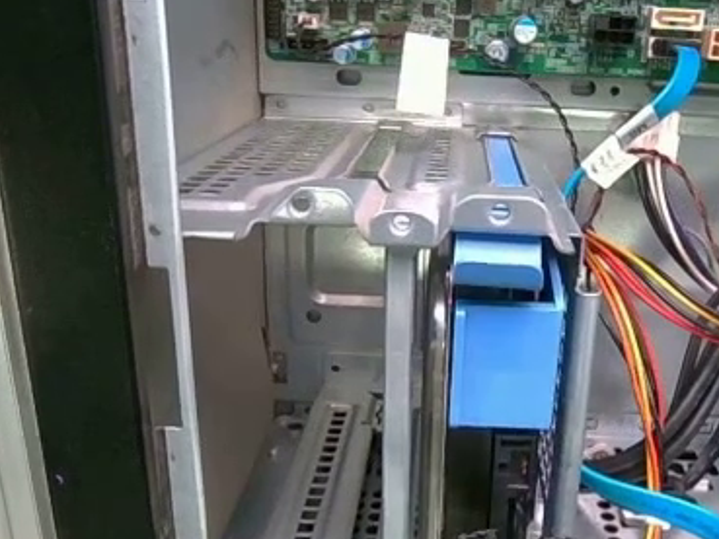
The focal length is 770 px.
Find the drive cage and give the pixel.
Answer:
[322, 172]

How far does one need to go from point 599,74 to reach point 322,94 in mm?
100

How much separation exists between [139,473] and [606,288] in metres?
0.166

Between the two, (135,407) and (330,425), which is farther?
(330,425)

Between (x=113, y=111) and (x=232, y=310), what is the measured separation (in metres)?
0.138

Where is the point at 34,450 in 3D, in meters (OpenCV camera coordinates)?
(-0.060, 0.034, 0.149)

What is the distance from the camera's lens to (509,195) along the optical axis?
140 mm

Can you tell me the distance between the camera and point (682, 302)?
0.752 feet

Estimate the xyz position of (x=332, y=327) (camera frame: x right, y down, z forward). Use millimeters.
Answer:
(-11, 25, 327)

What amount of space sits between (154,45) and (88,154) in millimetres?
21

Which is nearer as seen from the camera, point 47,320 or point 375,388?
point 47,320

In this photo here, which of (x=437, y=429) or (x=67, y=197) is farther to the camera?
(x=437, y=429)

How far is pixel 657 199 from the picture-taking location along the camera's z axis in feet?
0.872

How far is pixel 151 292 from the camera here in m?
0.143

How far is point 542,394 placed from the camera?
152mm

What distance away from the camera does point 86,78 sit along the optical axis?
0.126 m

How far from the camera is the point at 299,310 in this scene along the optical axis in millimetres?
325

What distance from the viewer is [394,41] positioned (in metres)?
0.270
